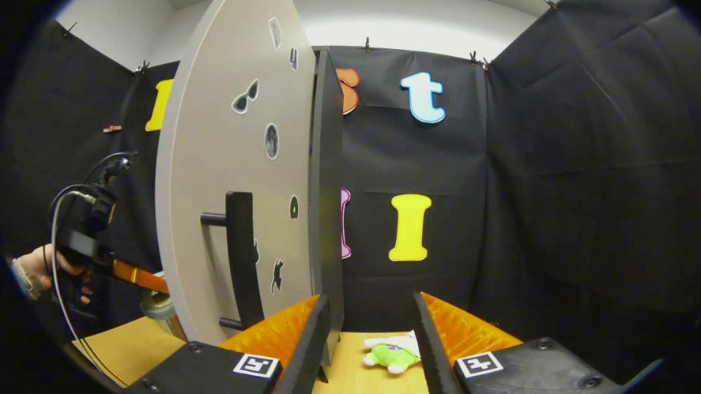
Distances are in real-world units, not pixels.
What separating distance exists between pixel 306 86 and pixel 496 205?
831 mm

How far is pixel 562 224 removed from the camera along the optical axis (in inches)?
20.80

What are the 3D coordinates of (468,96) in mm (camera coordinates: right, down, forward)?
(494, -479, 911)

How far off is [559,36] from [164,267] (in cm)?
99.2

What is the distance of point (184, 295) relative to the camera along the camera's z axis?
0.387 ft

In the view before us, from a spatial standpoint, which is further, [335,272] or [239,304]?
[335,272]

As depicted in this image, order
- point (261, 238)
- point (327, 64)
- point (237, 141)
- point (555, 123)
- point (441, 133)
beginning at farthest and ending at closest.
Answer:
point (441, 133) > point (555, 123) > point (327, 64) > point (261, 238) > point (237, 141)

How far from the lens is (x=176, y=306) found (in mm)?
118

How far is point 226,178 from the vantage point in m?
0.180

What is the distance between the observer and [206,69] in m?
0.132

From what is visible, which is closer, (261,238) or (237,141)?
(237,141)

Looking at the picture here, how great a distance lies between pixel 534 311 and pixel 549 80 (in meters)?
0.843

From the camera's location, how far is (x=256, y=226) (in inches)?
9.27

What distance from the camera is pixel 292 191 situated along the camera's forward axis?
355mm

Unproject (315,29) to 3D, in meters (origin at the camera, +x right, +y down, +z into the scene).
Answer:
(-0.183, -0.881, 0.938)

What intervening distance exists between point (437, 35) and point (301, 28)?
962 millimetres

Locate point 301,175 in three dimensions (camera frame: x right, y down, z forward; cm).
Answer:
(-7.8, -3.8, 39.8)

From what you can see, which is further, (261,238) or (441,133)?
(441,133)

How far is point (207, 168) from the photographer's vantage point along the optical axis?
0.504 ft

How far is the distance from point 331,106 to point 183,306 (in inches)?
20.30

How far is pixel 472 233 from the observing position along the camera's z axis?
922 millimetres

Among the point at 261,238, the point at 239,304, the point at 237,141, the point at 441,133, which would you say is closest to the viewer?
the point at 239,304

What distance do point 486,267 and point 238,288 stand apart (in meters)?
0.980
